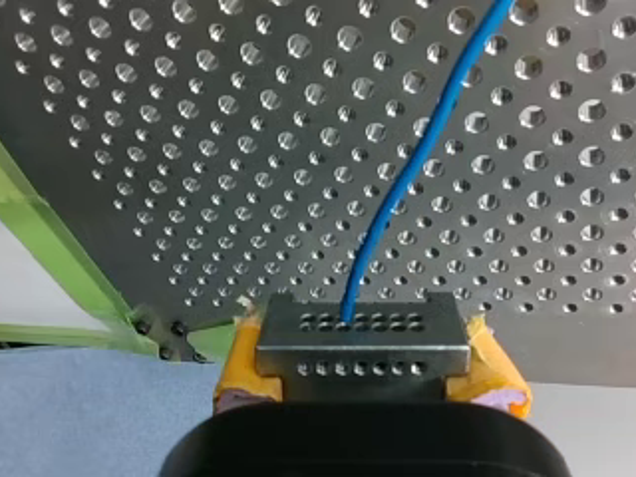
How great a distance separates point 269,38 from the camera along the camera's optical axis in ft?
0.747

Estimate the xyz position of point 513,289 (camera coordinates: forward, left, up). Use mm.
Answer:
(287, -96, -25)

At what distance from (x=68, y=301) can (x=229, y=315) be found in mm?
128

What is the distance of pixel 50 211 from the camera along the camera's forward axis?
34.7cm

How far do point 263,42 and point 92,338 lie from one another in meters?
0.321

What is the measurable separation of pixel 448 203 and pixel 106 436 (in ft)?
1.388

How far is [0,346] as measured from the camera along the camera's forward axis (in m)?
0.517

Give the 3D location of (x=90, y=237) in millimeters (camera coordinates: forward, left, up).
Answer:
(355, 131, 0)

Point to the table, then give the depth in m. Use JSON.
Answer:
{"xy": [623, 150], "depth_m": 0.218}

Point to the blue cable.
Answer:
(394, 199)

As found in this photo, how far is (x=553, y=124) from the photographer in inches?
8.62

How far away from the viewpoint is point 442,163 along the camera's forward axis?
0.248 metres

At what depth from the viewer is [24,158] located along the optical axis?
31.8 cm

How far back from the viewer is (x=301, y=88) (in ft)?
0.785

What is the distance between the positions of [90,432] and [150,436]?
5.6 cm

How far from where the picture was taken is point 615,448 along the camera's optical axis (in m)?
0.373

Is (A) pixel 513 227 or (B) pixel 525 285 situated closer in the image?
(A) pixel 513 227

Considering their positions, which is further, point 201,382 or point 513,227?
point 201,382

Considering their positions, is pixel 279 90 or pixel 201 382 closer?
pixel 279 90
